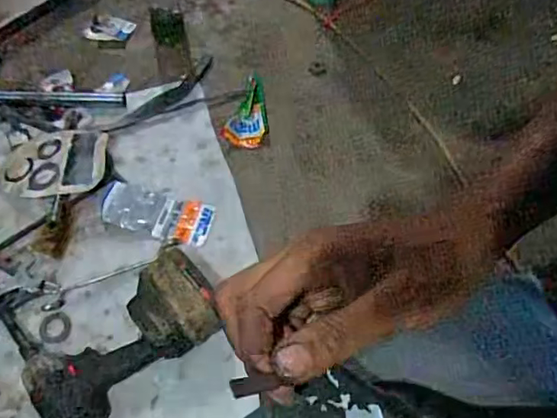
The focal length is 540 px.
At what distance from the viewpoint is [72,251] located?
79.2cm

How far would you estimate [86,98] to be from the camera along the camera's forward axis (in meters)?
0.984

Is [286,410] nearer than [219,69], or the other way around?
[286,410]

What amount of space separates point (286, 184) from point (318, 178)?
0.057 m

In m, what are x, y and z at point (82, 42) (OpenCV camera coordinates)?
(-0.407, -0.344, 1.101)

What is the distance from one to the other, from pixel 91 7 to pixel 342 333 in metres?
1.122

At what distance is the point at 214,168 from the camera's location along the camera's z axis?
2.903 feet

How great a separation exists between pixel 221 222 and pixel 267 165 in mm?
146

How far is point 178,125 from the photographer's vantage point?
0.936 meters

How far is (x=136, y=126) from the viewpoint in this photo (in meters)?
0.932

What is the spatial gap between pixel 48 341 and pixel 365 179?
0.549 m

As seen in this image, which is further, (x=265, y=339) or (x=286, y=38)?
(x=286, y=38)

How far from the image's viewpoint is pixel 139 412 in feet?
2.135

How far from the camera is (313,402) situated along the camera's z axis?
0.927 feet

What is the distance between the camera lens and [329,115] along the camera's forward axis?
3.169 feet

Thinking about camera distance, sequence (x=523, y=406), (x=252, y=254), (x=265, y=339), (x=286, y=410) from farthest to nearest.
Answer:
(x=252, y=254) → (x=523, y=406) → (x=286, y=410) → (x=265, y=339)

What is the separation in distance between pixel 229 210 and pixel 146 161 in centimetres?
17.8

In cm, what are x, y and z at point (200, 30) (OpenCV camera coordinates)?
(-16.3, -36.6, 112.0)

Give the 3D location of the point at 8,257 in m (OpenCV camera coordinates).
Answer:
(-0.406, 0.071, 0.766)

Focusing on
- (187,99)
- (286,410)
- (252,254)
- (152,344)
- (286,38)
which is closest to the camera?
(286,410)

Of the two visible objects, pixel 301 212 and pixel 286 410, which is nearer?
pixel 286 410

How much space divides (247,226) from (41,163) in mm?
368

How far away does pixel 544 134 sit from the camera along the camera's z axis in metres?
0.909
